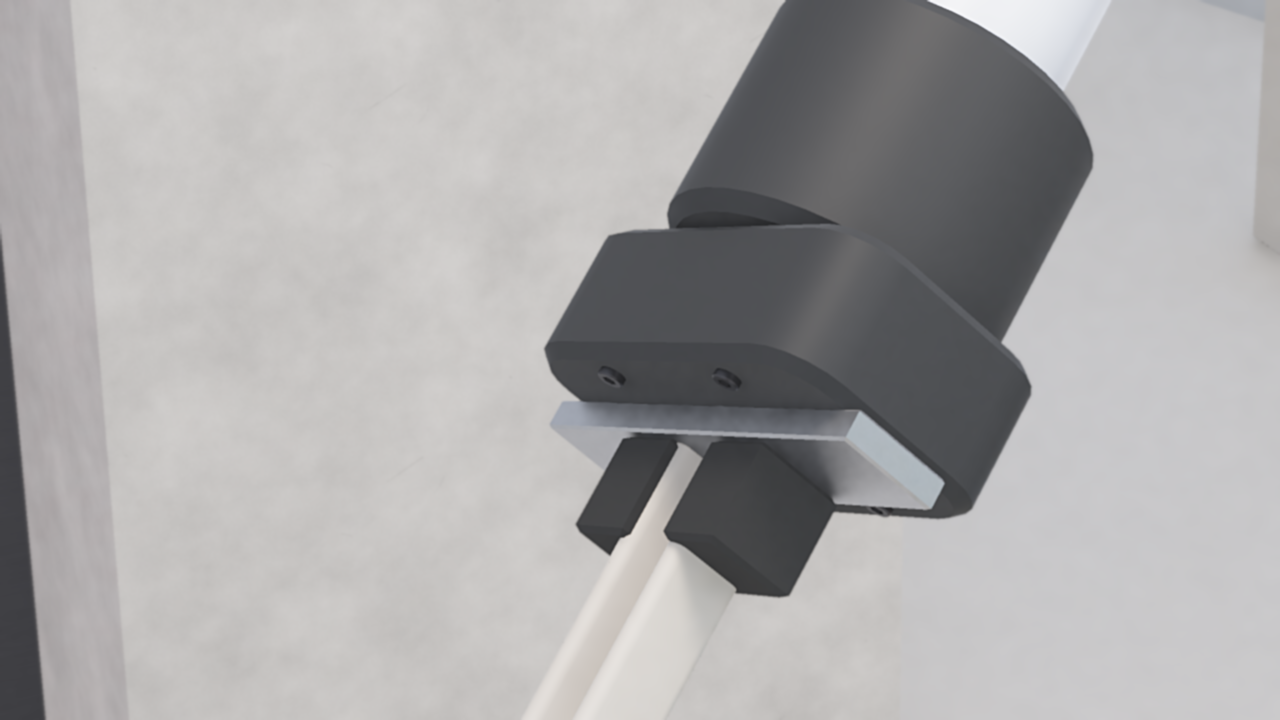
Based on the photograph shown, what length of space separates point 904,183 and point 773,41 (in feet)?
0.138

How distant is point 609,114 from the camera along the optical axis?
209.4 cm

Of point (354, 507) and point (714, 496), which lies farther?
point (354, 507)

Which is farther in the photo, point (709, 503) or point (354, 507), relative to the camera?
point (354, 507)

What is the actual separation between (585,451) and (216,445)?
1.366 metres

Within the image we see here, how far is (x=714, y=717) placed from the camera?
2279 millimetres

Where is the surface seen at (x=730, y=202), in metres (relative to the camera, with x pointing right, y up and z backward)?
(0.015, 0.027, -0.688)

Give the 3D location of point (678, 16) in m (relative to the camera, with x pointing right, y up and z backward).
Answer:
(0.020, 0.178, -2.088)

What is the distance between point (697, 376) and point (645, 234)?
0.038 meters

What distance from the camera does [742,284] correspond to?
0.675 metres

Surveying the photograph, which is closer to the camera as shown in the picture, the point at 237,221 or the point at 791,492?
the point at 791,492

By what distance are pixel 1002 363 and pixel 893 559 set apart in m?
1.615

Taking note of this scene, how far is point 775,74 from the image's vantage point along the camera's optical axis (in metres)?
0.698

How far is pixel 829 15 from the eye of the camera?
69.8cm

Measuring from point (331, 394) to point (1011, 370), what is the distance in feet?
4.700

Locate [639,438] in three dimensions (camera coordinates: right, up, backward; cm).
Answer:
(0.0, -1.4, -70.4)

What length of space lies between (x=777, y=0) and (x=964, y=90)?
4.684 feet

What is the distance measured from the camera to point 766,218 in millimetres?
683

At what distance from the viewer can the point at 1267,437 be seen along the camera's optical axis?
10.905 feet

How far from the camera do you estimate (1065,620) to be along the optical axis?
3.054 m

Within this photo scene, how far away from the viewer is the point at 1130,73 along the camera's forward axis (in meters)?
4.057
